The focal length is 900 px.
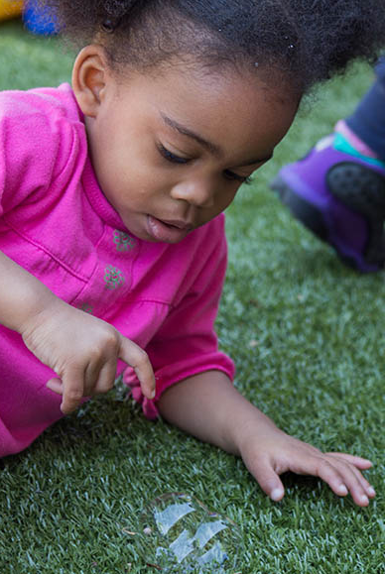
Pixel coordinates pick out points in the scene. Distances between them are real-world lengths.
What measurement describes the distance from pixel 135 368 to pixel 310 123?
82.9 inches

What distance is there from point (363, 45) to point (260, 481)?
0.71m

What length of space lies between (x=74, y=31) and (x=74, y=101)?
4.2 inches

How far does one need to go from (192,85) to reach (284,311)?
0.90 m

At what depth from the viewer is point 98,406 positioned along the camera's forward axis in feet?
5.32

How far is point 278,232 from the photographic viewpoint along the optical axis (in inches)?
96.0

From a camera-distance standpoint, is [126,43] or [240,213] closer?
[126,43]

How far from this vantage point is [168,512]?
1.30 metres

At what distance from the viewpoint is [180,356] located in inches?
65.1

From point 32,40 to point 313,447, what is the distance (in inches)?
99.0

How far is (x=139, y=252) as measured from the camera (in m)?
1.46

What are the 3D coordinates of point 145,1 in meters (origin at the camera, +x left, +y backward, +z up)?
(0.07, -1.29, 0.41)

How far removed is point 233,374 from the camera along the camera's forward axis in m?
1.69

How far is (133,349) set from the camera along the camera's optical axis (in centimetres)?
117

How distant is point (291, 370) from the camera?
1.81 metres

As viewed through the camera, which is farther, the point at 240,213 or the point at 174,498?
the point at 240,213

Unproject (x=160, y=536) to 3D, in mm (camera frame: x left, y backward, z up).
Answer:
(45, -1254, -347)

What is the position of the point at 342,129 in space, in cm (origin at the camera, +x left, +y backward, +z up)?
(-39, -235, 41)

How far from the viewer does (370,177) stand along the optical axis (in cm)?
224

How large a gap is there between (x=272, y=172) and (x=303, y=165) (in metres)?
0.42
